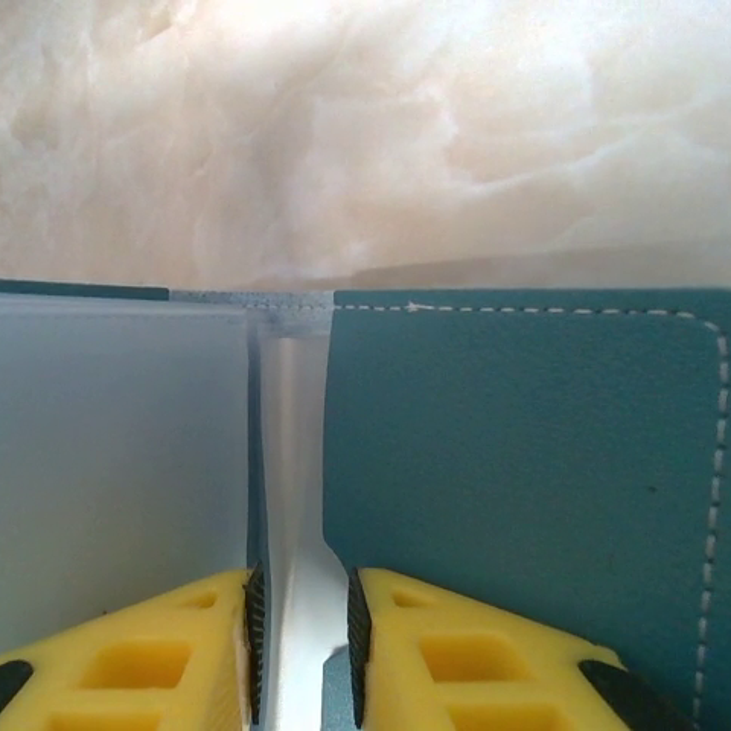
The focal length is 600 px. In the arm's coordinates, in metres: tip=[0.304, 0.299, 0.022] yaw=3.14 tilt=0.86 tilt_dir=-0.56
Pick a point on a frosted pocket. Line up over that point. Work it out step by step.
Frosted pocket: pixel (46, 486)
Spot straight below the gripper: (348, 580)
Gap right in the image ≈ -0.015 m
Gap up in the image ≈ 0.020 m
Image right, in the arm's axes = (cos(yaw), sin(yaw)) = (cos(3.14), sin(3.14)) = (-1.000, 0.002)
Image up, in the arm's axes = (-sin(yaw), cos(yaw)) = (-0.002, -1.000)
Move = gap right · image right + gap up · image up = -0.015 · (-1.000, 0.002) + 0.020 · (-0.002, -1.000) = (0.015, -0.020) m
New position = tip + move = (0.304, 0.299) + (0.015, -0.020) = (0.319, 0.279) m
Distance to move = √(0.015² + (-0.020)²) = 0.025 m
Already lined up (within 0.02 m)? 0.025 ≥ 0.02, so no
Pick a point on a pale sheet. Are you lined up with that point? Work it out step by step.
Pale sheet: pixel (299, 459)
Spot straight below the gripper: (348, 580)
Gap right in the image ≈ -0.011 m
Gap up in the image ≈ 0.019 m
Image right, in the arm's axes = (cos(yaw), sin(yaw)) = (cos(3.14), sin(3.14)) = (-1.000, 0.002)
Image up, in the arm's axes = (-sin(yaw), cos(yaw)) = (-0.002, -1.000)
Move = gap right · image right + gap up · image up = -0.011 · (-1.000, 0.002) + 0.019 · (-0.002, -1.000) = (0.011, -0.019) m
New position = tip + move = (0.304, 0.299) + (0.011, -0.019) = (0.315, 0.280) m
Distance to move = √(0.011² + (-0.019)²) = 0.022 m
Lined up (within 0.02 m)? 0.022 ≥ 0.02, so no
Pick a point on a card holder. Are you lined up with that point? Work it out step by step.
Card holder: pixel (533, 501)
Spot straight below the gripper: (348, 580)
Gap right in the image ≈ 0.033 m
Gap up in the image ≈ 0.019 m
Image right, in the arm's axes = (cos(yaw), sin(yaw)) = (cos(3.14), sin(3.14)) = (-1.000, 0.002)
Image up, in the arm's axes = (-sin(yaw), cos(yaw)) = (-0.002, -1.000)
Move = gap right · image right + gap up · image up = 0.033 · (-1.000, 0.002) + 0.019 · (-0.002, -1.000) = (-0.033, -0.019) m
New position = tip + move = (0.304, 0.299) + (-0.033, -0.019) = (0.271, 0.280) m
Distance to move = √((-0.033)² + (-0.019)²) = 0.038 m
Lined up (within 0.02 m)? 0.038 ≥ 0.02, so no
